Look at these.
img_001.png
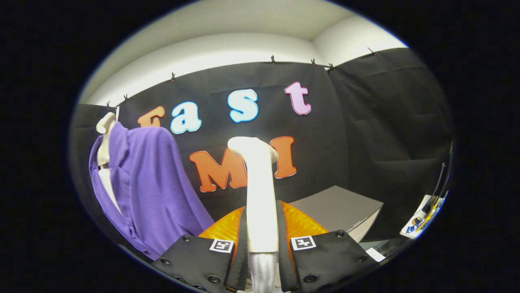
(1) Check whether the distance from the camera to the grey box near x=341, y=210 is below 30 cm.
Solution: No
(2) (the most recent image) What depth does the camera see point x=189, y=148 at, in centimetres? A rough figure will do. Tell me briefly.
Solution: Looks like 81 cm.
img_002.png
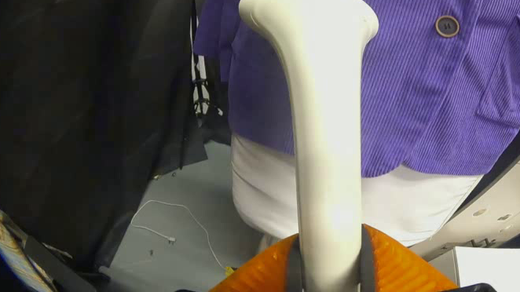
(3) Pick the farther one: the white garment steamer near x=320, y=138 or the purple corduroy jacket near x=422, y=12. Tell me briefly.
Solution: The purple corduroy jacket is farther.
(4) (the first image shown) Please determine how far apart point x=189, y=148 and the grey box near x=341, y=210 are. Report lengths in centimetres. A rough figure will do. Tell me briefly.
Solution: Close to 95 cm.
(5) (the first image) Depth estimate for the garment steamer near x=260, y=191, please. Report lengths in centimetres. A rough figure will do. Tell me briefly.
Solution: It's roughly 12 cm from the lens.
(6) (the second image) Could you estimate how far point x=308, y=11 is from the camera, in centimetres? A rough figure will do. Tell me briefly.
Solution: It's 11 cm away.
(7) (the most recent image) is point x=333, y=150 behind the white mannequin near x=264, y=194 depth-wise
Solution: No
